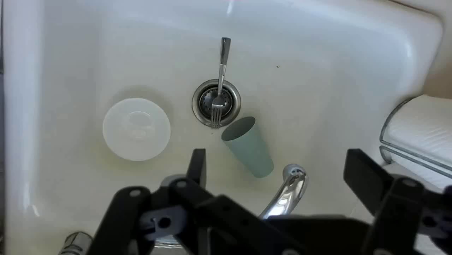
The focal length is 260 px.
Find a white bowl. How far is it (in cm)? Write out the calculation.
Pixel: (136, 129)
Endpoints: (102, 129), (170, 129)
Size in pixels = 170 - 102 = 68 px
Real size ~ 14.2 cm
Depth = focal length * real size / size in pixels = 260 * 14.2 / 68 = 54.3 cm
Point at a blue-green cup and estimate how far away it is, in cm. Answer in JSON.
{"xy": [249, 148], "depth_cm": 57.2}
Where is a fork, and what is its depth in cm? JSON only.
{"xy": [222, 74], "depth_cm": 57.6}
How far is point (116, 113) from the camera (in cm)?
54.8
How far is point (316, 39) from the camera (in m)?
0.499
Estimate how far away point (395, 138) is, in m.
0.418
